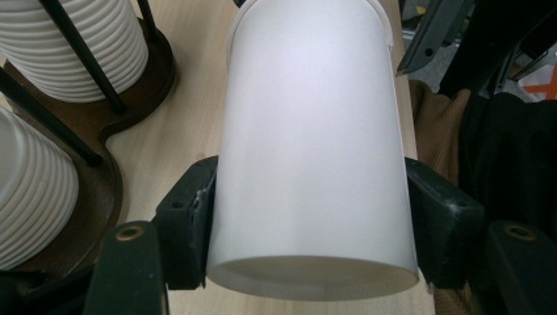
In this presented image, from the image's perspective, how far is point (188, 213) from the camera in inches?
2.50

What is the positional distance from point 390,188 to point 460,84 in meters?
0.450

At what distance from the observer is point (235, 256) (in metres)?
0.061

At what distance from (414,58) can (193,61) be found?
16.6cm

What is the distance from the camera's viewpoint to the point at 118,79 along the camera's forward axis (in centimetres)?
17.9

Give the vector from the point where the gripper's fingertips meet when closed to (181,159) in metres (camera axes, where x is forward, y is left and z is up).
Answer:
(0.071, 0.073, 0.006)

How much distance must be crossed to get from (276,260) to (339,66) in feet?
0.164

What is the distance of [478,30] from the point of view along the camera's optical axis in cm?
37.1

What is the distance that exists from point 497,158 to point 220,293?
26.6 centimetres

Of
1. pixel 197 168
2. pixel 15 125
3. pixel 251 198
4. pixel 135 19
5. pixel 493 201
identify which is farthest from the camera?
pixel 493 201

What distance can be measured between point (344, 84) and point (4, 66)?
0.762 ft

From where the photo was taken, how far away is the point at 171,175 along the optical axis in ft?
0.589

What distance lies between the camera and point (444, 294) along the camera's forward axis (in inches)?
9.33

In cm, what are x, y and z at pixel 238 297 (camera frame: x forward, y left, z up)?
(15.4, 2.2, -7.6)

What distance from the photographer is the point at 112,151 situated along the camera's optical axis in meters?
0.182

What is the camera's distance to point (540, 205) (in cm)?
22.1

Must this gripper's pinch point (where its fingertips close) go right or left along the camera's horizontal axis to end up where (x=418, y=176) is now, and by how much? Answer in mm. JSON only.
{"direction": "right", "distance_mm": 28}

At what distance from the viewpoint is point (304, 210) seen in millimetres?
60

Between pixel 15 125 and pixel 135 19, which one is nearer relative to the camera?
pixel 15 125

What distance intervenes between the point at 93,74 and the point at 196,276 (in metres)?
0.134

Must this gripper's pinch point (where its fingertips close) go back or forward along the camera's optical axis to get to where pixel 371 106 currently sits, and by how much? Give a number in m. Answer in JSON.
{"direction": "back", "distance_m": 0.041}

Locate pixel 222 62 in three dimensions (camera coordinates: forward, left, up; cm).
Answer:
(22.5, 4.4, 7.5)

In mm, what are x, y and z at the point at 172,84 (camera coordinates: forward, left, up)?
(210, 78, 54)

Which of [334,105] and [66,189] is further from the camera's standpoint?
[66,189]

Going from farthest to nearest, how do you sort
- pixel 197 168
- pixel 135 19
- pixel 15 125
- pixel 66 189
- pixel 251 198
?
1. pixel 135 19
2. pixel 66 189
3. pixel 15 125
4. pixel 197 168
5. pixel 251 198

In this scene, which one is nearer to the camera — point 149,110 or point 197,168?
point 197,168

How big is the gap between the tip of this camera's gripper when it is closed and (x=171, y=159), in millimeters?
106
